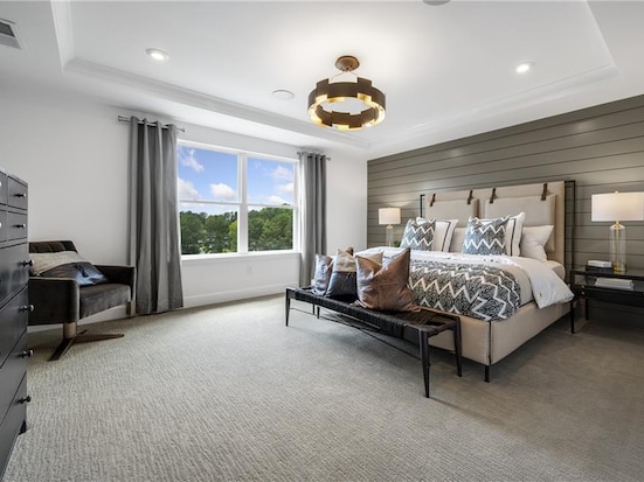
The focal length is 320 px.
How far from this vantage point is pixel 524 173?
3.99 m

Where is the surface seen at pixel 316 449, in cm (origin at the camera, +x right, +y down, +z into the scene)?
(-2, 100, 154)

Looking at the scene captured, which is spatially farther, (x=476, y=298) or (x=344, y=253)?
(x=344, y=253)

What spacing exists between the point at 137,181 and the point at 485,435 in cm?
410

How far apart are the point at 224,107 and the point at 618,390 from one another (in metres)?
4.41

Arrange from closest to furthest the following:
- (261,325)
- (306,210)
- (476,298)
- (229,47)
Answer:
(476,298), (229,47), (261,325), (306,210)

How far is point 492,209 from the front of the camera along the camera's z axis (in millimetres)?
4091

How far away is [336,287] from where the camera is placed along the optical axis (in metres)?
2.87

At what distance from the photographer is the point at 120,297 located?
3.12 m

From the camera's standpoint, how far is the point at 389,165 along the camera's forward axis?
5825 millimetres

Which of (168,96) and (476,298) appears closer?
(476,298)

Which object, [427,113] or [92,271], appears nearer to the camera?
[92,271]

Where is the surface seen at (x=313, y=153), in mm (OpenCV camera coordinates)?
(-117, -1462, 5368)

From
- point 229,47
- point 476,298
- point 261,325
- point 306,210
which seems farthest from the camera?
point 306,210

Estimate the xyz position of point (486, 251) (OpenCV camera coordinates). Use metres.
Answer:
(1.82, 0.12, 3.43)

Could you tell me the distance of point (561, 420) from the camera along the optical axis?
1.67 m

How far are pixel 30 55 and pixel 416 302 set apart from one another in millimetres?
3633

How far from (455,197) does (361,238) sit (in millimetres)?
2134

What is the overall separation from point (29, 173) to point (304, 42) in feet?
9.90

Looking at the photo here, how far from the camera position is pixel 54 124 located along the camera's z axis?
11.5 feet

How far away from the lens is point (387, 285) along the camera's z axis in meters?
2.38

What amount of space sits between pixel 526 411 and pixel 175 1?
3366 millimetres

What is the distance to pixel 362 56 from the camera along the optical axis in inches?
108
